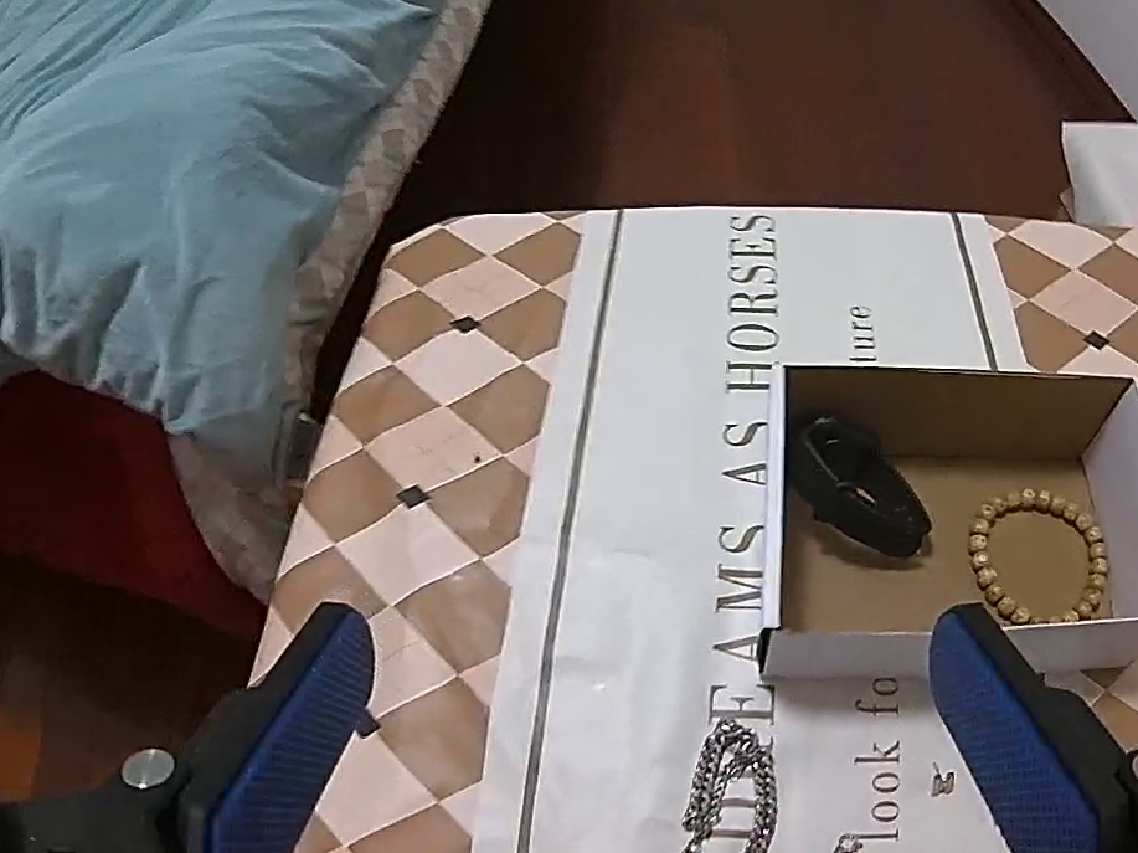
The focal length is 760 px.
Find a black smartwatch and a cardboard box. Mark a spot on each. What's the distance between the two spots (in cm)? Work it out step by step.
Black smartwatch: pixel (843, 497), depth ~ 31.5 cm
Cardboard box: pixel (967, 441), depth ~ 35.3 cm
Gap in the image plane ~ 7.8 cm
Depth gap = 35.3 - 31.5 = 3.8 cm
Distance = sqrt(gap in the image plane**2 + depth gap**2) = sqrt(7.8**2 + 3.8**2) = 8.7 cm
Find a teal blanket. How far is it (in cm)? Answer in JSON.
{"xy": [92, 178], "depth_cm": 35.5}
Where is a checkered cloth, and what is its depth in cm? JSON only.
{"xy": [408, 519], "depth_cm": 37.4}
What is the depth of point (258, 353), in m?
0.404
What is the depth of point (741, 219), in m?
0.483
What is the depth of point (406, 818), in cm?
28.4
